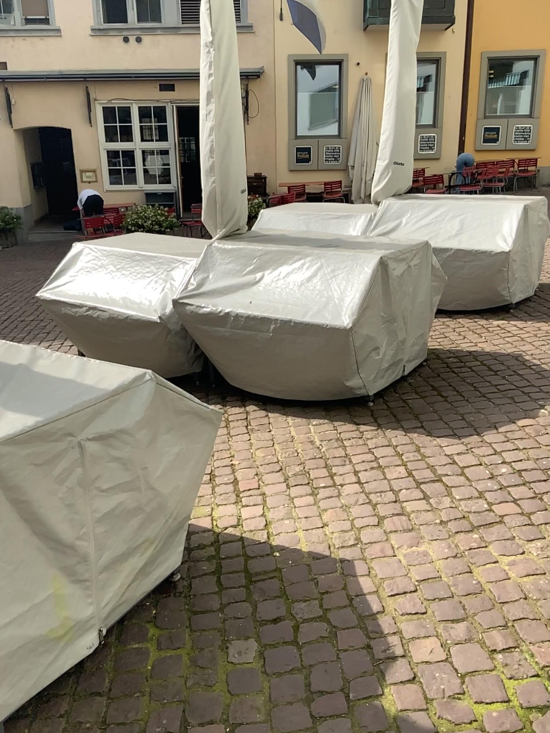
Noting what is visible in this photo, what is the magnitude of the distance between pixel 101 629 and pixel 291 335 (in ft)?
6.39

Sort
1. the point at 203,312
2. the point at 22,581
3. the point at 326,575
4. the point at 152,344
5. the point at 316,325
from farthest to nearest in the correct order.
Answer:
the point at 152,344
the point at 203,312
the point at 316,325
the point at 326,575
the point at 22,581

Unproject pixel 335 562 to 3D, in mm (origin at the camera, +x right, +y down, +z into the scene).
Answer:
(223, 719, 2478)

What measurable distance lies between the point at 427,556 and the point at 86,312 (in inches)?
125

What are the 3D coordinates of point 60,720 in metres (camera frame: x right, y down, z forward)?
(-0.61, 1.00, 1.91)

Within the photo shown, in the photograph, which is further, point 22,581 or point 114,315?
point 114,315

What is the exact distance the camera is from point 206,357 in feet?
13.9

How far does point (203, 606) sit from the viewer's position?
2317mm

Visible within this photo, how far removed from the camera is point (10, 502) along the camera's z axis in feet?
5.66

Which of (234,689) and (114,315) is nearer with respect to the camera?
(234,689)

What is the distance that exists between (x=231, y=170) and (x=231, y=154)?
10 centimetres

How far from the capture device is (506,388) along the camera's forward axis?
392 cm

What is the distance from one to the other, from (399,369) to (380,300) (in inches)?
20.1

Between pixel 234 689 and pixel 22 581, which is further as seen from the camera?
pixel 234 689

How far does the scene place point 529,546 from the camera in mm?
2426

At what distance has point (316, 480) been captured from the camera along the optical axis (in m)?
3.12

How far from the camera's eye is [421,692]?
186 centimetres

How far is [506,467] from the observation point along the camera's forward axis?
3.01 metres

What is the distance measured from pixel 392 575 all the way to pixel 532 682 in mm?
605

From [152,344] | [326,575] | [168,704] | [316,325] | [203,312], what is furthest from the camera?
[152,344]

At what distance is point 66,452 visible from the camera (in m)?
1.87

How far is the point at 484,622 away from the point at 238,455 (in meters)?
1.67

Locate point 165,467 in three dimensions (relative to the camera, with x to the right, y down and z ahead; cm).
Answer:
(-37, 34, 225)
